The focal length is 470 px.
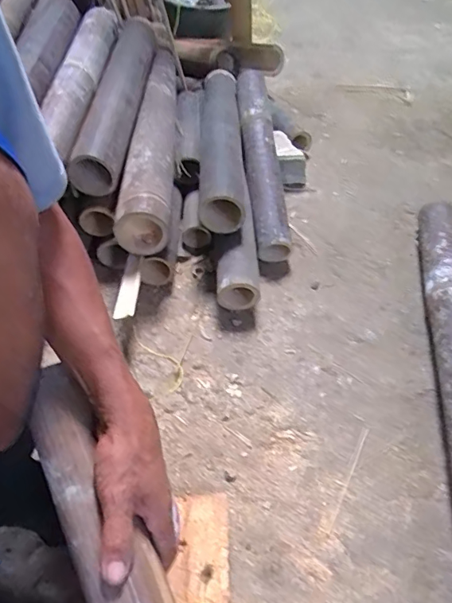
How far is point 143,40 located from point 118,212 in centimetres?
45.4

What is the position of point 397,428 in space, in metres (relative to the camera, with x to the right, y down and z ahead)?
(0.235, 0.174, 0.641)

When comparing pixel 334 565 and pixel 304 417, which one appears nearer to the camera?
pixel 334 565

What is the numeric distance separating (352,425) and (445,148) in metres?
0.80

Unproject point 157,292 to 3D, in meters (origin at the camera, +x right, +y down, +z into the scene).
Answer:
(-0.114, -0.015, 0.774)

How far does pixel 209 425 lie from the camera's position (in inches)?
24.73

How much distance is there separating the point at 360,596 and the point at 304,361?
0.987 feet

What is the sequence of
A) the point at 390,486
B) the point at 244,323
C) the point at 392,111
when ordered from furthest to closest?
the point at 392,111 > the point at 244,323 > the point at 390,486

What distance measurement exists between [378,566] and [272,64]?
37.64 inches

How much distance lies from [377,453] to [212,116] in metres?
0.65

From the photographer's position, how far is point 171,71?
3.246 feet

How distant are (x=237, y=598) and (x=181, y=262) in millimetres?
508

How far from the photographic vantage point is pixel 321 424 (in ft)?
2.09

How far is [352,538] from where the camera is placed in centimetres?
54.1

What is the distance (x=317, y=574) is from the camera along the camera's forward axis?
1.700 feet

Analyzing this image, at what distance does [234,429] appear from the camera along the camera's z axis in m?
0.62

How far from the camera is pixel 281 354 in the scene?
707mm

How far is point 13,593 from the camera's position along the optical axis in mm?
496

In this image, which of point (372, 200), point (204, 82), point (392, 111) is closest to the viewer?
point (372, 200)

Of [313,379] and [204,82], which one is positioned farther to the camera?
[204,82]

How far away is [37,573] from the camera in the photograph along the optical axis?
51.4 centimetres

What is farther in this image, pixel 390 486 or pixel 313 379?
pixel 313 379

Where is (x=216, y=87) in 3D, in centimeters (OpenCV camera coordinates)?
(-1.9, -45.1, 98.5)
